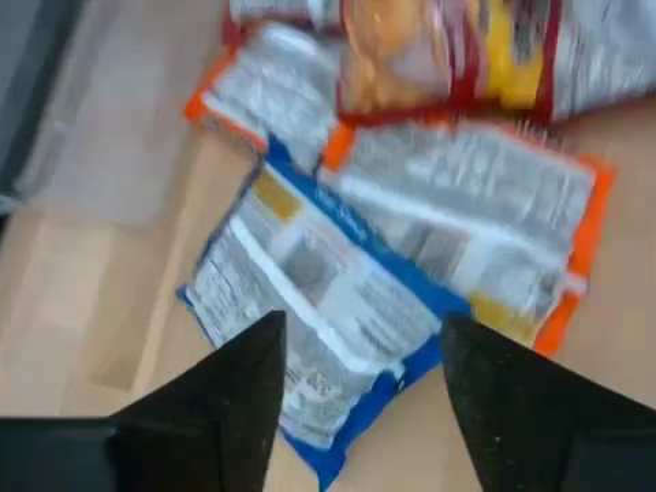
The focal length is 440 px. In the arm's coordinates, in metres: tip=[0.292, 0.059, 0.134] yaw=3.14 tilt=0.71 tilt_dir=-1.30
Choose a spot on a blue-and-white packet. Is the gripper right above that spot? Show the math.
Blue-and-white packet: at (315, 331)
Spot straight below the gripper: (393, 360)
Error right in the picture ≈ -0.036 m
Error up in the picture ≈ 0.014 m
Picture right, in the arm's axes = (cos(yaw), sin(yaw)) = (cos(3.14), sin(3.14)) = (-1.000, 0.002)
Picture up, in the arm's axes = (-sin(yaw), cos(yaw)) = (-0.002, -1.000)
Move = error right · picture right + error up · picture up = -0.036 · (-1.000, 0.002) + 0.014 · (-0.002, -1.000) = (0.036, -0.014) m
Goal = tip + move = (0.292, 0.059) + (0.036, -0.014) = (0.328, 0.045) m
Length of the move = √(0.036² + (-0.014)²) = 0.039 m
Lined up (within 0.02 m)? 0.039 ≥ 0.02, so no
